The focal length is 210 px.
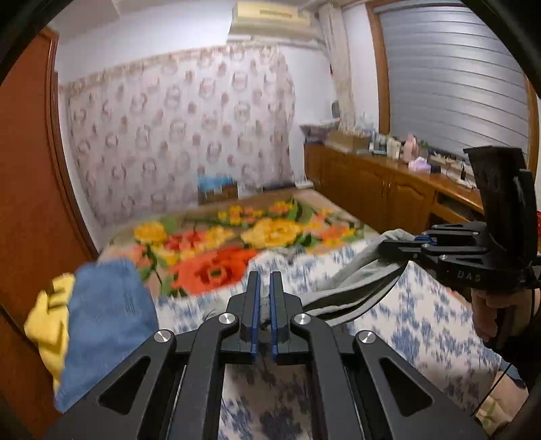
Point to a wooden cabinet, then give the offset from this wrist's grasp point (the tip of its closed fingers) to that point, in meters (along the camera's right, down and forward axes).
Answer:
[389,190], offset (0.901, -0.314, 1.183)

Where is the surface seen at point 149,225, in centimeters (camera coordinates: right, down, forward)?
(-69.5, -1.7, 111.7)

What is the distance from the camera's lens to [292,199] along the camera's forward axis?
1.357m

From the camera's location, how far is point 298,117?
190.5 cm

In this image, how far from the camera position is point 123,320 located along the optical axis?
192mm

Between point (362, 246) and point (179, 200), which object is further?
point (179, 200)

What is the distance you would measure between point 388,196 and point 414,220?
27.0 cm

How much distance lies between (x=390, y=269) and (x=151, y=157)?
6.307 ft

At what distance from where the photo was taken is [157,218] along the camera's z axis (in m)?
1.198

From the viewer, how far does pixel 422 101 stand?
3.623ft

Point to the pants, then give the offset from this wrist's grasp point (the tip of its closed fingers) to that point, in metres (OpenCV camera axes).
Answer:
(355, 288), offset (0.063, 0.007, 0.002)

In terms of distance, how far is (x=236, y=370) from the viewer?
232 millimetres

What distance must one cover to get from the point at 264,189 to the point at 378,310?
183.3 cm

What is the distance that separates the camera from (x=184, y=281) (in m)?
0.694

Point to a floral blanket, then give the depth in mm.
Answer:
(237, 237), 975 mm

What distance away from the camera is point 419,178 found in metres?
1.052

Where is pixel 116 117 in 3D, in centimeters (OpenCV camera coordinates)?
(-128.1, -95.6, 126.5)

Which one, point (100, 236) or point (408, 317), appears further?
point (100, 236)

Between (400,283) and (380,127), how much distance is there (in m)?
1.807

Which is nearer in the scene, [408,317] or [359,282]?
[359,282]
